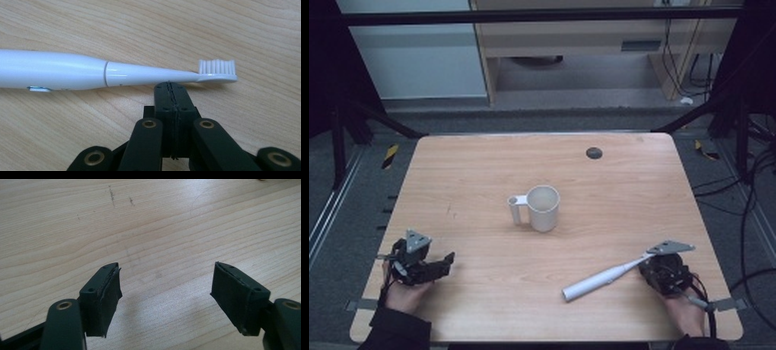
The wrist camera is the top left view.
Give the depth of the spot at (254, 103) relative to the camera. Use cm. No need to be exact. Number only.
11
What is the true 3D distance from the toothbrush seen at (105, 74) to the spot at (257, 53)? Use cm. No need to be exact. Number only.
11
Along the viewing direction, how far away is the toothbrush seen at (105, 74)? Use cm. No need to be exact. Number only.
11
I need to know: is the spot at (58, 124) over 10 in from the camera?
No.
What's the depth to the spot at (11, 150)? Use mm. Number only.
107
